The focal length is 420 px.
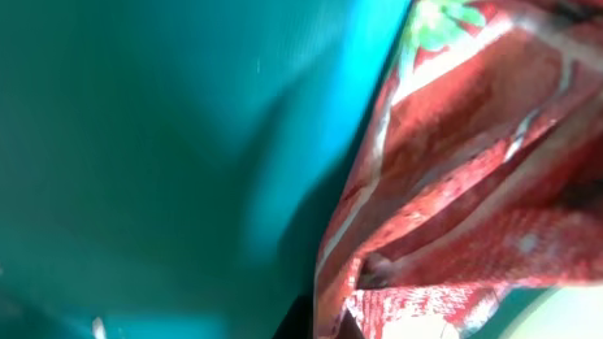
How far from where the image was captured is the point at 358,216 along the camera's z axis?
0.084m

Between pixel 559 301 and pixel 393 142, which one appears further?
pixel 559 301

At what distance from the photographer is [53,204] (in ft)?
0.237

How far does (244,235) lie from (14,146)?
0.041m

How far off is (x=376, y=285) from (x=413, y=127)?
3.5 cm

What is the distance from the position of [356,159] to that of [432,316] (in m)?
0.047

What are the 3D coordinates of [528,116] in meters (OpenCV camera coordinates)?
(0.043, -0.010, 0.078)

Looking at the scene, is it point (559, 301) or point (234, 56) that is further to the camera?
point (559, 301)

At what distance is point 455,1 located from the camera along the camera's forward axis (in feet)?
0.224

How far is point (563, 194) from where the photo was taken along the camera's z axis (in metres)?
0.085

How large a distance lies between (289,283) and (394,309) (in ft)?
0.082

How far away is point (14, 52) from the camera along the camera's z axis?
2.29 inches

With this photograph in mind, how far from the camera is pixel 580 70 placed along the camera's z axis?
7.5cm

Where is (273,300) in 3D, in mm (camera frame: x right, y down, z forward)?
(-6, 29, 95)

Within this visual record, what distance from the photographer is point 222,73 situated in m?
0.066

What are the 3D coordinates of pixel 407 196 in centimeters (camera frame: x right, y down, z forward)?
(2.1, 0.5, 8.2)

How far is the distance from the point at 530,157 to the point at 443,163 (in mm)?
18

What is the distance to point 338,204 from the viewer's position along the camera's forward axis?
8.4cm

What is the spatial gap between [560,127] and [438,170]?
0.025m

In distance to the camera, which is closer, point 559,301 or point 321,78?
point 321,78

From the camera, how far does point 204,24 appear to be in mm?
61
